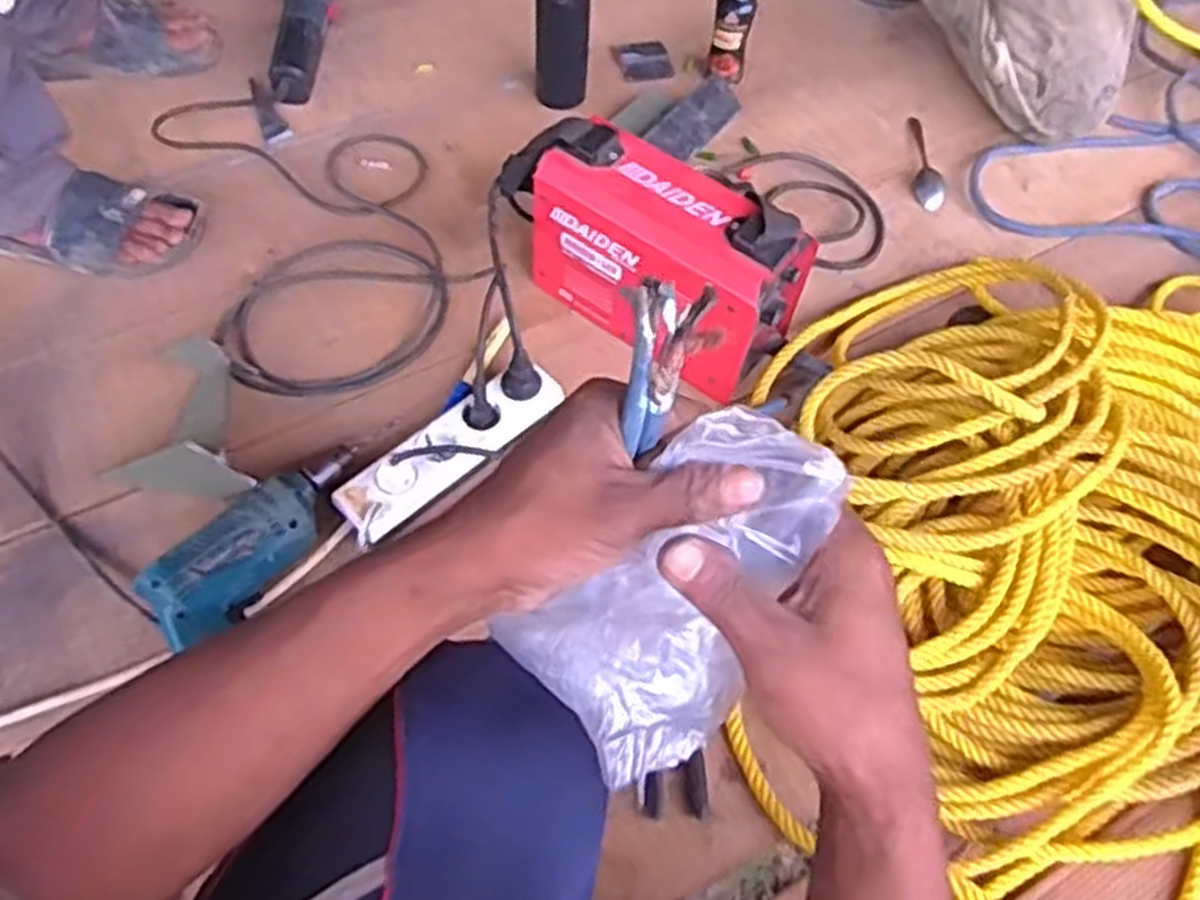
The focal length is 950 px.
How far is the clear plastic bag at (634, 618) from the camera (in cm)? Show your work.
Edges: (830, 449), (573, 711)
Real size ≈ 15.4 cm
Apparent size = √((830 - 573)² + (711 - 449)²) = 367 px
Depth = focal length × real size / apparent size = 950 × 15.4 / 367 = 39.9 cm
